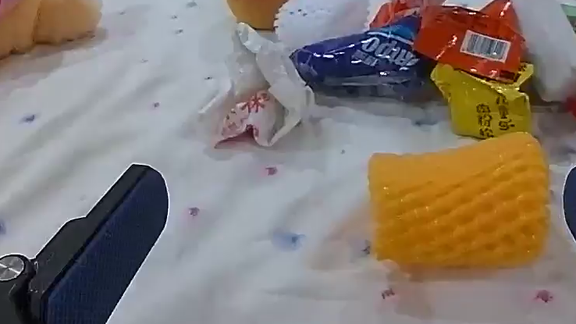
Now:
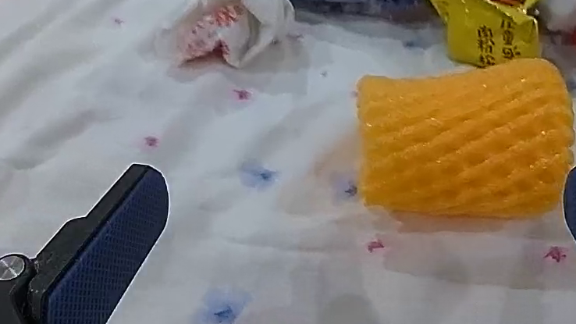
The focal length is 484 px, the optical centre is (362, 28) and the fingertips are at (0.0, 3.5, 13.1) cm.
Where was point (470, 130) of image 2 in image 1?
[461, 195]
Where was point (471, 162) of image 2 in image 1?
[462, 221]
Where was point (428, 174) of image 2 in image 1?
[427, 232]
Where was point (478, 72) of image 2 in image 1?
[472, 146]
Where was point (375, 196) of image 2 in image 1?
[385, 251]
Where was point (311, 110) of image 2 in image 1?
[331, 183]
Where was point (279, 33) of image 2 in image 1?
[302, 116]
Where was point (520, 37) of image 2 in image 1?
[513, 111]
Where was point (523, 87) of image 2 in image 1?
[504, 158]
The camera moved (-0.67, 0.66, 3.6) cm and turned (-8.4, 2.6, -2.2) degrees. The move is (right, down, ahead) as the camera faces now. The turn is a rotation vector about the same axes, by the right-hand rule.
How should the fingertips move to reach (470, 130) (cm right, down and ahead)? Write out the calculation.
Match in image 1: (461, 195)
Lens distortion: small
With the camera's turn undone = (461, 195) rotated by (8.4, -2.6, 2.2) degrees = (430, 121)
Disparity in x = 430 − 470 = -40 px
Pixels from centre = 430 − 362 = 68 px
Depth = (focal length × move right − pixels from centre × move ahead) / disparity = (484 × (-0.67) − 68 × 3.6) / (-40) = (-324.28 − 244.8) / (-40) = -569.08 / (-40) = 14.2 cm
Right of the camera ≈ 3.3 cm
Down from the camera ≈ 3.1 cm
From the fingertips = (right, down, depth) − fingertips = (3.3, 3.1, 14.2) − (0.0, 3.5, 13.1) = (3.3, -0.4, 1.1) cm
Between the fingers? maybe
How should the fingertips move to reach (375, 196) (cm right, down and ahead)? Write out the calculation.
Match in image 1: (385, 251)
Lens distortion: too large to triangulate
Depth by eye ≈ 15.7 cm
Right of the camera ≈ 0.5 cm
Down from the camera ≈ 5.7 cm
From the fingertips = (right, down, depth) − fingertips = (0.5, 5.7, 15.7) − (0.0, 3.5, 13.1) = (0.5, 2.2, 2.6) cm
Between the fingers? no
